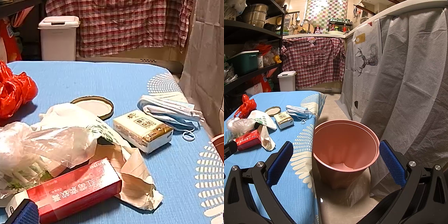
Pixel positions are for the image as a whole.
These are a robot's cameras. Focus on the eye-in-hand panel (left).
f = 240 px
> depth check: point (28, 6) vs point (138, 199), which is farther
point (28, 6)
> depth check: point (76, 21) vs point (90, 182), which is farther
point (76, 21)
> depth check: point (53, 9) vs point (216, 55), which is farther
point (53, 9)
